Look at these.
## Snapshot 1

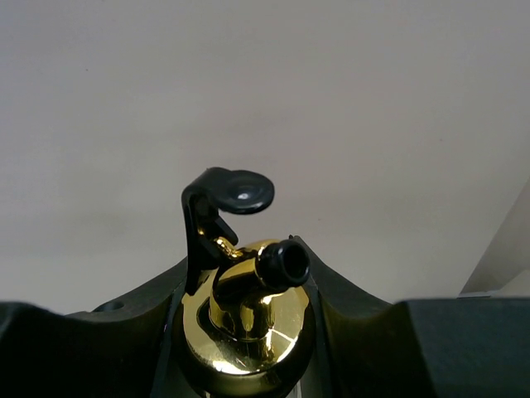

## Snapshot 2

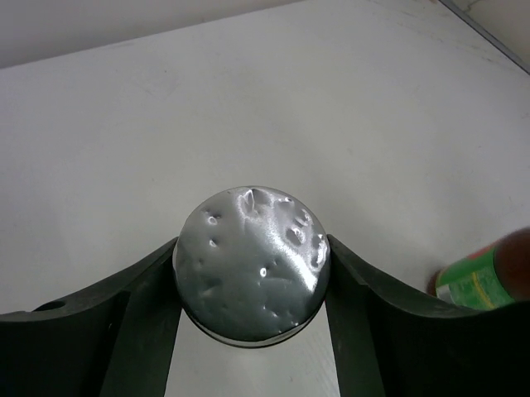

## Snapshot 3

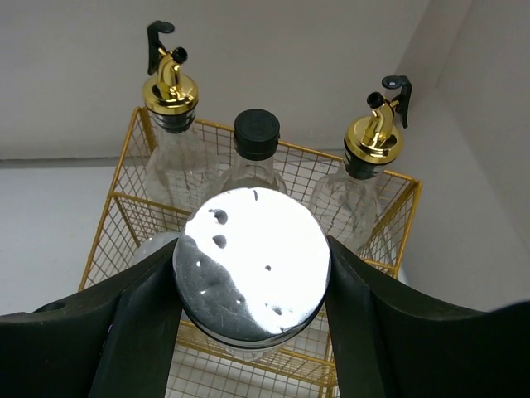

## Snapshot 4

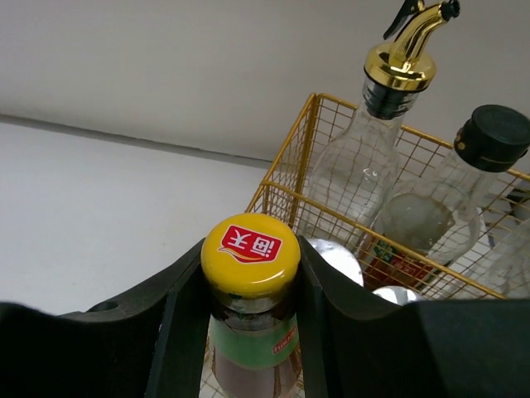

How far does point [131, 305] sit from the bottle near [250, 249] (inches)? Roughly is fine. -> 2 inches
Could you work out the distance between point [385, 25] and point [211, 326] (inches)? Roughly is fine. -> 15 inches
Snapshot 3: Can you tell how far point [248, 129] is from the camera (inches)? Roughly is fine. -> 8 inches
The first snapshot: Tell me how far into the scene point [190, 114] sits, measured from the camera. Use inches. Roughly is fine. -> 12 inches
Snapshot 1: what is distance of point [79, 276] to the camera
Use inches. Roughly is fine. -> 18 inches
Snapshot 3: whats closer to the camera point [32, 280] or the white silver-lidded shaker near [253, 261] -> The white silver-lidded shaker near [253, 261]
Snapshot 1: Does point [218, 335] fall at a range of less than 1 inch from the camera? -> Nope
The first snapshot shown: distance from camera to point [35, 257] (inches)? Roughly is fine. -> 17 inches
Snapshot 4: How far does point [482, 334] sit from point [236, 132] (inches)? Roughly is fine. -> 20 inches
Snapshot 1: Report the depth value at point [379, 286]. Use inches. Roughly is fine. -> 19 inches
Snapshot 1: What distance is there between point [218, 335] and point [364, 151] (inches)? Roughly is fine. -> 11 inches
